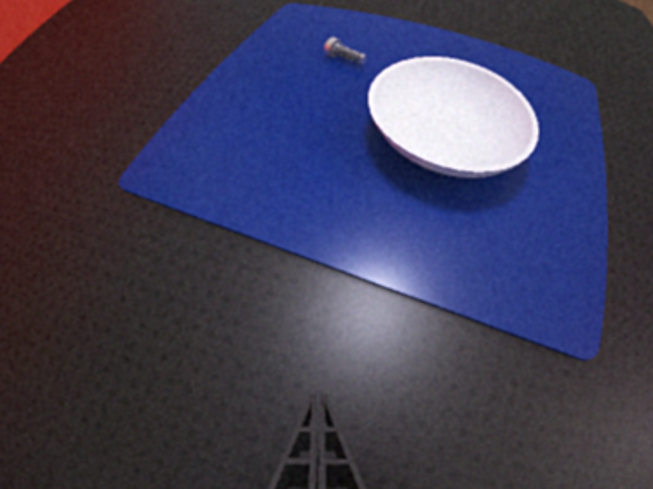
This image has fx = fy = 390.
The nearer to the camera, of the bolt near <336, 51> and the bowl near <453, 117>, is the bowl.
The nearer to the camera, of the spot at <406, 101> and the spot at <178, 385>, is the spot at <178, 385>.
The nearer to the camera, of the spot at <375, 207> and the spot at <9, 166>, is the spot at <375, 207>.
